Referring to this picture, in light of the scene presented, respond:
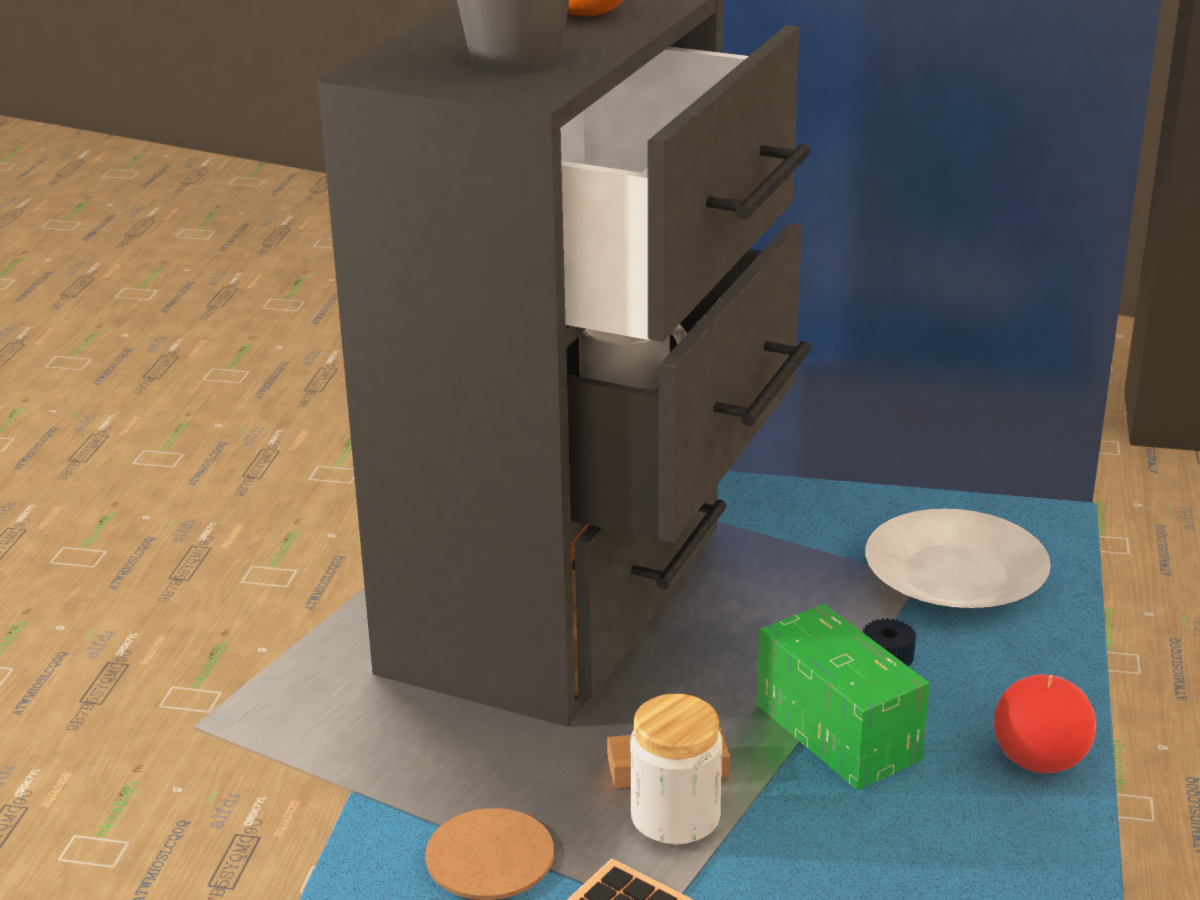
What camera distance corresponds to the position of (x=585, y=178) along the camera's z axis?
1248 mm

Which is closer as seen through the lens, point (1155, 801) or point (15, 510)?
point (1155, 801)

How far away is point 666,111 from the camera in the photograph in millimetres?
1497

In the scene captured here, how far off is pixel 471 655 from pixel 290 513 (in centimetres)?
216.4

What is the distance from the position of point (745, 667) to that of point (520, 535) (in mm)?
253

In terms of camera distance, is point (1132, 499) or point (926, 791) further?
point (1132, 499)

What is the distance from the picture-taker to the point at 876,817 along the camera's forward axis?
136.3 cm

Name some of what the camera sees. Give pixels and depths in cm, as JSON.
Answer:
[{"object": "plate", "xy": [957, 558], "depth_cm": 165.4}, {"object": "coaster", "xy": [489, 854], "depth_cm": 132.4}]

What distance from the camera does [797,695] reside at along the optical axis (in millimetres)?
1420

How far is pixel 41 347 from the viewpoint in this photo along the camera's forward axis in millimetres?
4221

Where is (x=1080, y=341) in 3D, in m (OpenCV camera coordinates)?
(0.475, -0.107, 1.827)

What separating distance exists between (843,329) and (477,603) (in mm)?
603

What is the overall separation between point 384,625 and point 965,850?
0.488 m

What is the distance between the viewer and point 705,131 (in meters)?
1.277

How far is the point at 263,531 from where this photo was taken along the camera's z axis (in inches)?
138.38

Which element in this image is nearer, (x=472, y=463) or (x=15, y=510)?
(x=472, y=463)

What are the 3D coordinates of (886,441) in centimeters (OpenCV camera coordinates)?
(29.9, -0.9, 192.3)

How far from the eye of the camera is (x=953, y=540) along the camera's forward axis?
65.98 inches
